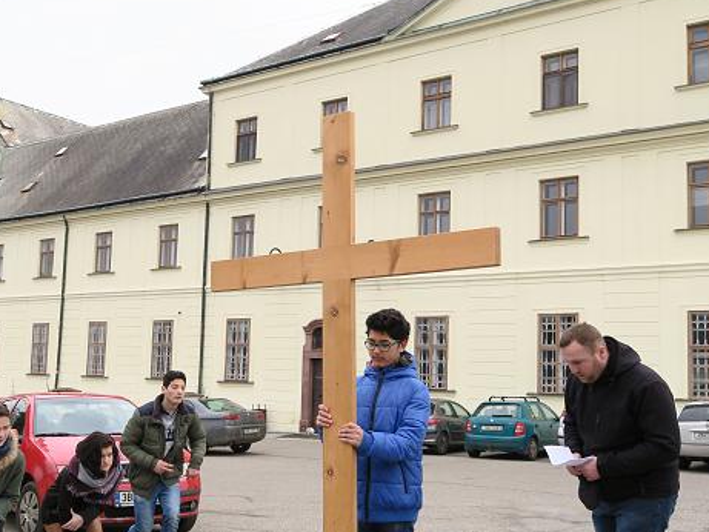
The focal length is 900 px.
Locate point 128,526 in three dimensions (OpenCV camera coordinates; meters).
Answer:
(-2.30, 2.65, 8.89)

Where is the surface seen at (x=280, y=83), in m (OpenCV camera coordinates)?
(-2.37, -5.83, 28.80)

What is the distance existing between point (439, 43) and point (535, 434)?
11478 mm

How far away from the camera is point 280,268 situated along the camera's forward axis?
4818 mm

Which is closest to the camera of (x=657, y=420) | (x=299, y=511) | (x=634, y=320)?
(x=657, y=420)

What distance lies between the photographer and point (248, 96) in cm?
2970

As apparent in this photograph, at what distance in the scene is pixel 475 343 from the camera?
2370cm

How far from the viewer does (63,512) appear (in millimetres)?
6820

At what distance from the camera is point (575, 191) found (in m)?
23.1

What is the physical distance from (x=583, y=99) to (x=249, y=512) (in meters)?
15.8

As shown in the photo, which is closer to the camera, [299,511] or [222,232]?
[299,511]

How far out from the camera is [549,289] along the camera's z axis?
22.8 m

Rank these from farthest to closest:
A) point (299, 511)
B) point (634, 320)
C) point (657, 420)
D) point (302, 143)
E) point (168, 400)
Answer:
point (302, 143) > point (634, 320) > point (299, 511) > point (168, 400) > point (657, 420)

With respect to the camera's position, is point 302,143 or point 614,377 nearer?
point 614,377

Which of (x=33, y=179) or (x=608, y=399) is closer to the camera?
(x=608, y=399)

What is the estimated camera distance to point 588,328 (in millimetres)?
4760

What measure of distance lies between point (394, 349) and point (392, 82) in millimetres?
22328

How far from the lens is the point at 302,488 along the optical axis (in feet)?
44.9

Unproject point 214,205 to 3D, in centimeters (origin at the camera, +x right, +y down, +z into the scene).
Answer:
(-467, -203, 2974)

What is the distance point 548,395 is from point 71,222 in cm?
1995

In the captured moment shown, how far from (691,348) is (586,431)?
56.6 ft

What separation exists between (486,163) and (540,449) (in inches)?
310

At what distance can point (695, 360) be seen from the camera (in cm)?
2085
